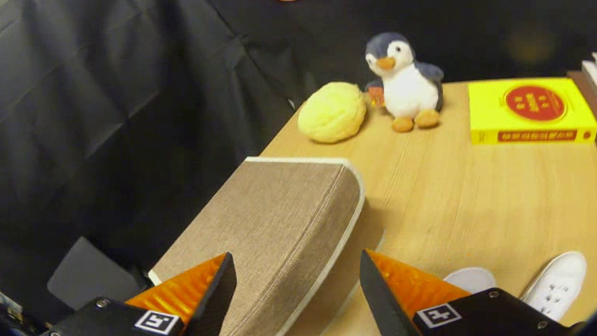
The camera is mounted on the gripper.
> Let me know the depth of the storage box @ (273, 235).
roughly 24.2 cm
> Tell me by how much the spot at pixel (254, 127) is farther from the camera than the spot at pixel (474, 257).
roughly 84.1 cm
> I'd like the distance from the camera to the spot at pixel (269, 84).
roughly 106.1 cm
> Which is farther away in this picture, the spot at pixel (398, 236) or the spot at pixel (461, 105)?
the spot at pixel (461, 105)
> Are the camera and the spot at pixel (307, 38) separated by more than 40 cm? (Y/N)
Y
